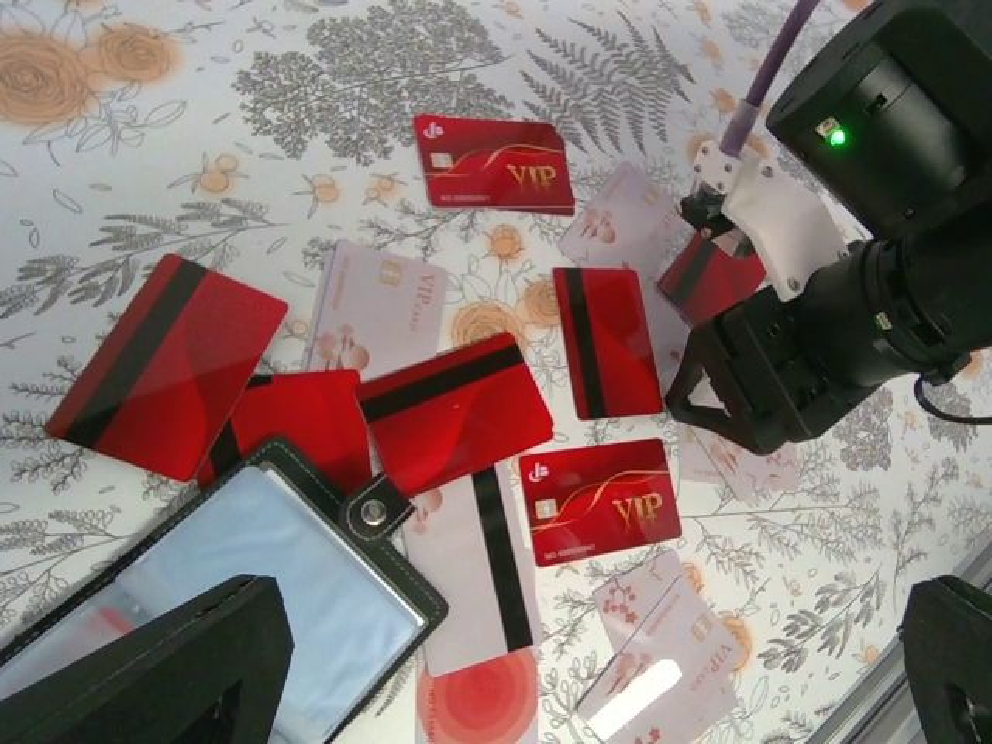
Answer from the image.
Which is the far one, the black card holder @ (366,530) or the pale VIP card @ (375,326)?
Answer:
the pale VIP card
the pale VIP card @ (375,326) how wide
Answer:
2.2 inches
